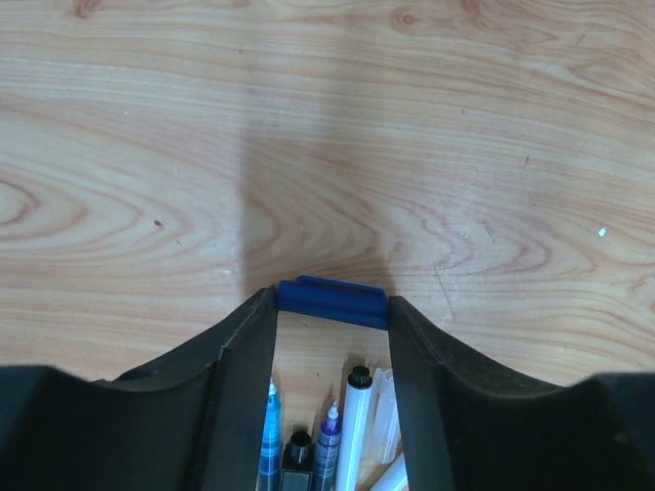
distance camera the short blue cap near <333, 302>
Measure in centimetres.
14.4
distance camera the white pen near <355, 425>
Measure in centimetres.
16.2
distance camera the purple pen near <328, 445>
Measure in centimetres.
16.5
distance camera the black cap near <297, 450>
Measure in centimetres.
16.6
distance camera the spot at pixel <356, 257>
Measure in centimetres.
14.7
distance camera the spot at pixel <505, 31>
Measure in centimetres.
12.3
